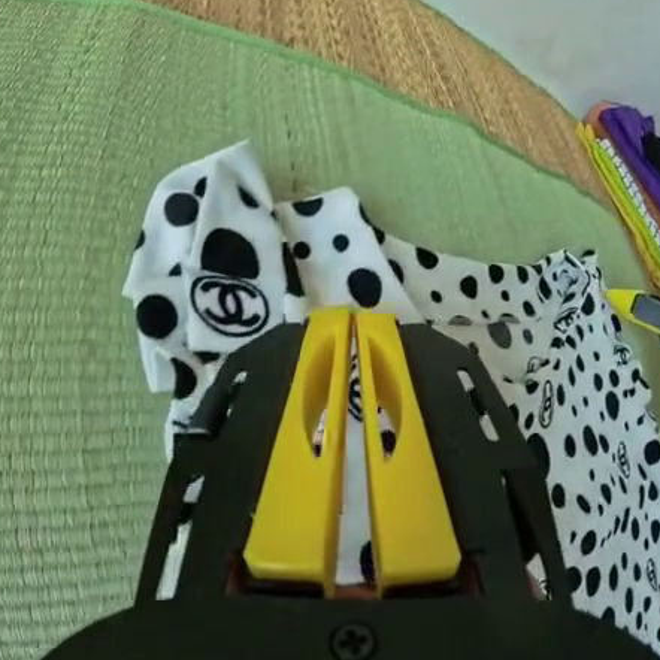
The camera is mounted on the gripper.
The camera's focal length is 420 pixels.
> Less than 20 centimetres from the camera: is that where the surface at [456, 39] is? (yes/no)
no
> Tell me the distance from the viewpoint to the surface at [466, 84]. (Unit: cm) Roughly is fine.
45 centimetres
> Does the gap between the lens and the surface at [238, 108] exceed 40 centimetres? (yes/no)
no
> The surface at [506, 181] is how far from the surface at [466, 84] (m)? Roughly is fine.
0.16 metres
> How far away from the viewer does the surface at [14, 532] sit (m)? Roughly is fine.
0.13 metres
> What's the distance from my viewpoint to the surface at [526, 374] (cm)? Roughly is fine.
31 centimetres
